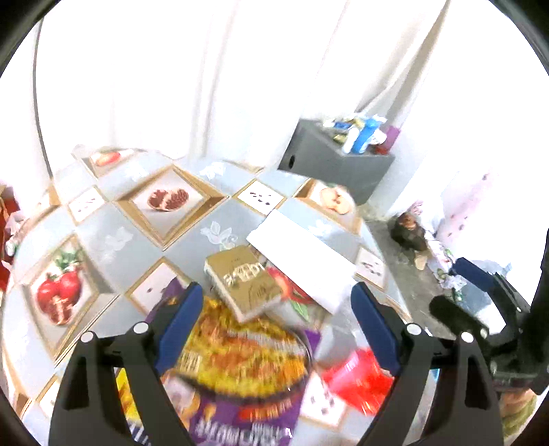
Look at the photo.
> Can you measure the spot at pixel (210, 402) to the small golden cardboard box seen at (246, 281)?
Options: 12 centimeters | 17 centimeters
12 centimeters
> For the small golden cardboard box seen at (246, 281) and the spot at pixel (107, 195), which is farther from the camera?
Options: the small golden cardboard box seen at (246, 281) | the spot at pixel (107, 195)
the spot at pixel (107, 195)
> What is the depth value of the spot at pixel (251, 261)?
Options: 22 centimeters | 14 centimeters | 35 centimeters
22 centimeters
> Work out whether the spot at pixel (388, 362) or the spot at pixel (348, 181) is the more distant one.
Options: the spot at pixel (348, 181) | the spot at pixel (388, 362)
the spot at pixel (348, 181)
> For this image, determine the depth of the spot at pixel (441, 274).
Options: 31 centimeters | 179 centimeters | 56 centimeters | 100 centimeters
100 centimeters
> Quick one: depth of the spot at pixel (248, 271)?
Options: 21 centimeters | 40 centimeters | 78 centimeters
21 centimeters
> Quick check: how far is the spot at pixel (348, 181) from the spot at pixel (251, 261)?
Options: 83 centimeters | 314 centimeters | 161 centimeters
83 centimeters
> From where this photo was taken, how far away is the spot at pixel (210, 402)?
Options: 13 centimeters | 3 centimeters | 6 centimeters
13 centimeters
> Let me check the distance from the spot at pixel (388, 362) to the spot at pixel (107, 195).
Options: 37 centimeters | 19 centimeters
37 centimeters
